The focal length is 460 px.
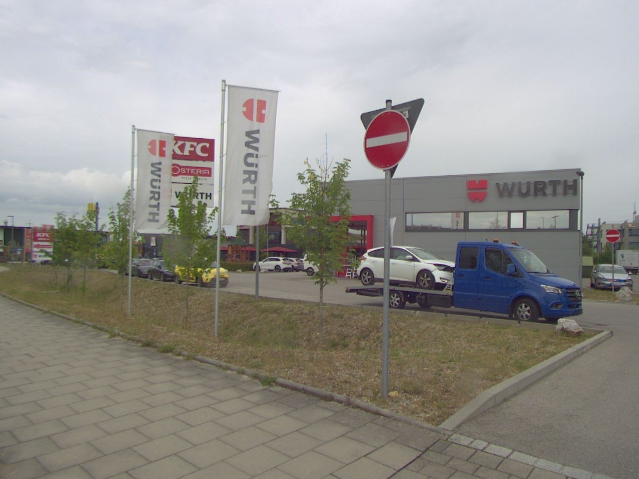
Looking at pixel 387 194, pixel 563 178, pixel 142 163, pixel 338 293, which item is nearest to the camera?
pixel 142 163

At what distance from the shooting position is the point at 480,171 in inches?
1085

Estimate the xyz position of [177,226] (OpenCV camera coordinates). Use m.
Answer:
(-5.11, -0.47, 16.62)

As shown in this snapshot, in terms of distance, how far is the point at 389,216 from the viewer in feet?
98.6

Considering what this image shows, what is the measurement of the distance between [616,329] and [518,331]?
3.08 m

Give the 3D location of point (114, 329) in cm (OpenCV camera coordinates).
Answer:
(-358, 152, 808)

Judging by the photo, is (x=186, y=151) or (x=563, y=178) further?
(x=186, y=151)

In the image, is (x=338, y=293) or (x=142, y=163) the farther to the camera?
(x=338, y=293)

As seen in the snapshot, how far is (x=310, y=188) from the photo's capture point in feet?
38.0

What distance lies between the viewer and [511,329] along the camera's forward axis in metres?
10.1

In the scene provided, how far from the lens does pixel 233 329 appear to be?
1660cm

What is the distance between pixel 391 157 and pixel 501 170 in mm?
24722

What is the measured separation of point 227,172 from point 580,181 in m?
21.0

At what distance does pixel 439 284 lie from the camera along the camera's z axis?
14794 millimetres

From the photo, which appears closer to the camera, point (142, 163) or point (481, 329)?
point (481, 329)

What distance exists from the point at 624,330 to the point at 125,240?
1929cm

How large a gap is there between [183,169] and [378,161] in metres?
70.1

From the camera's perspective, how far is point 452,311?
14.9 metres

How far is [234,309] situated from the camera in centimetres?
1859

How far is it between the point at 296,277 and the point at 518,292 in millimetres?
23965

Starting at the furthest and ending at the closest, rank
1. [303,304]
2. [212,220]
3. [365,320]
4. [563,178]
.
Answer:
[563,178] > [303,304] > [212,220] > [365,320]

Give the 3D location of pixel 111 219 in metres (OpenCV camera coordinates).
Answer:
(-9.46, -0.86, 21.12)

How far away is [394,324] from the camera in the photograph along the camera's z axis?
43.1ft
